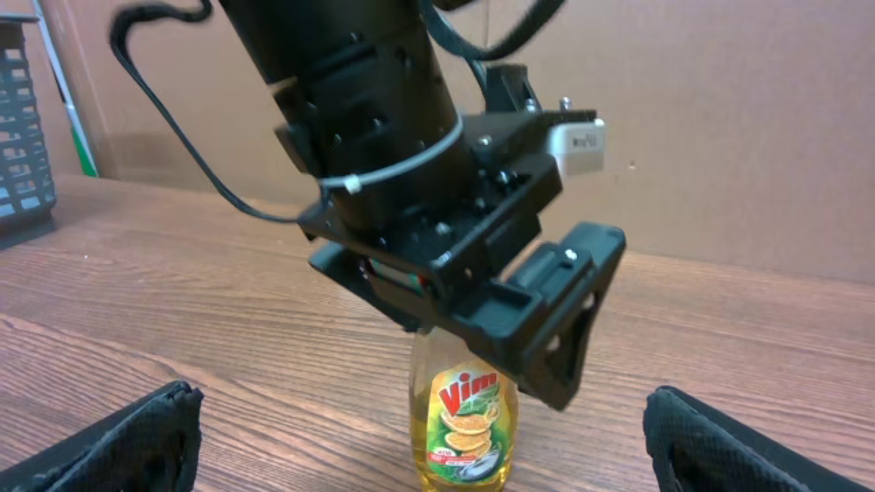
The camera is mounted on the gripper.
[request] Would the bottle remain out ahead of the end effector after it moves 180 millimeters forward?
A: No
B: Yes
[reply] A
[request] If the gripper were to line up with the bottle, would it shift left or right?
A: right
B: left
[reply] A
